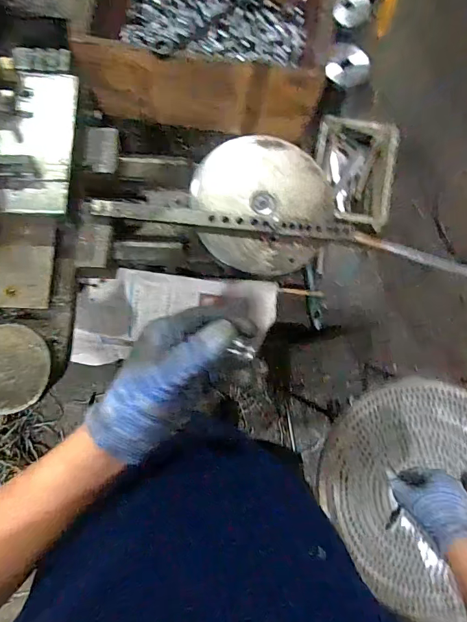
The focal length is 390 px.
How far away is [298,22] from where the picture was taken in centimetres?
66.0

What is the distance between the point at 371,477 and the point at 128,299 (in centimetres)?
50.3

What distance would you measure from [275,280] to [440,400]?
1.170ft

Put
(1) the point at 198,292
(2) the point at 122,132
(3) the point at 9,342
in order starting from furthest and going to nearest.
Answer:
1. (2) the point at 122,132
2. (1) the point at 198,292
3. (3) the point at 9,342

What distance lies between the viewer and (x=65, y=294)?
47.7 cm

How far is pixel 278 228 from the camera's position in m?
0.502

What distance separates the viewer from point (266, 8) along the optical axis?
2.134 feet

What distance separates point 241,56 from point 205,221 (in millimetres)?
328

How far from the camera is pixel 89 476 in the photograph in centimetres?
28.1

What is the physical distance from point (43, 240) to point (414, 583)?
761 millimetres

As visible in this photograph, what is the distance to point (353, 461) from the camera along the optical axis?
0.674 m

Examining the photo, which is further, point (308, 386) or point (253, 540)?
point (308, 386)

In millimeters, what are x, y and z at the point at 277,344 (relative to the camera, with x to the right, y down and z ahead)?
(72, 56, 658)

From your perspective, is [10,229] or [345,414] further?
[345,414]

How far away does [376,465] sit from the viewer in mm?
676

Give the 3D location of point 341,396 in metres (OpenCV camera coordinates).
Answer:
(0.184, 0.146, 0.681)

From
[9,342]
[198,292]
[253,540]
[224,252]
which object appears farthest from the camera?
[198,292]

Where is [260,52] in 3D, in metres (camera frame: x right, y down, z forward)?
(0.043, -0.418, 0.633)

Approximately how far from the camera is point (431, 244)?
149.7cm

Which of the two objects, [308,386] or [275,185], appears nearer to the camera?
[275,185]

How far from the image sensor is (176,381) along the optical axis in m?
0.259

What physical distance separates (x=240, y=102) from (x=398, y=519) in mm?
716

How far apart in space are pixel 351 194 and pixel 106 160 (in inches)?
15.81
